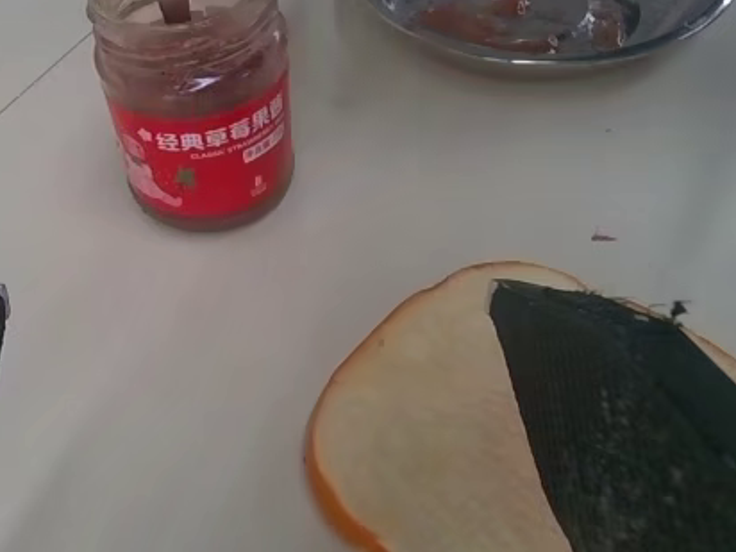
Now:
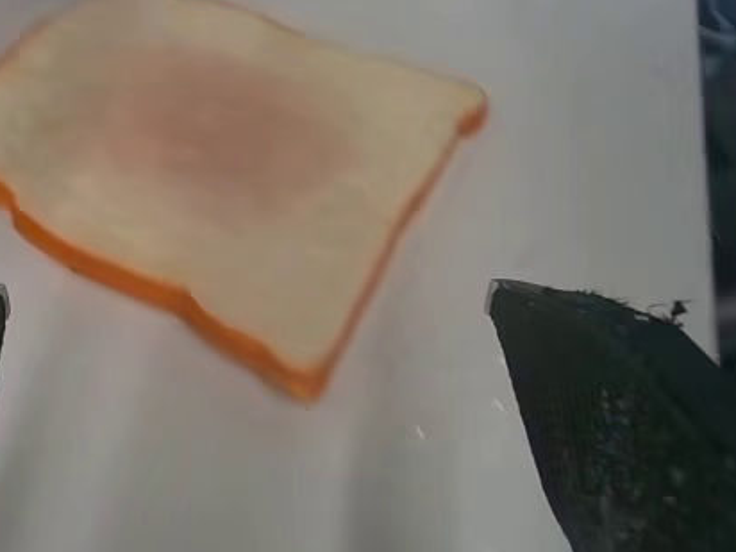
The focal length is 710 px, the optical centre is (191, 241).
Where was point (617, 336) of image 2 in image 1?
on the gripper
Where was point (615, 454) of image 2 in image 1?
on the gripper
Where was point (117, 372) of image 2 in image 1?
out of view
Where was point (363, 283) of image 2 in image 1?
out of view
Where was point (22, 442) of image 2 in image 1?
out of view
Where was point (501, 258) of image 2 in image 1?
out of view
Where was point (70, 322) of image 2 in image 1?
out of view
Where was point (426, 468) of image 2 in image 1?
out of view
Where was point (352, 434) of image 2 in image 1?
out of view
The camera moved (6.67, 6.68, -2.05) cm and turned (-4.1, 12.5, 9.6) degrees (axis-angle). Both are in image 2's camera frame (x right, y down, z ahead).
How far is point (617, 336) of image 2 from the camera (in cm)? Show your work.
Match in image 1: it moves with the camera, so can't triangulate
Depth ~ 7.5 cm
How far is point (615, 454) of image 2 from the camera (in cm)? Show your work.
Match in image 1: it moves with the camera, so can't triangulate
Depth ~ 7.4 cm
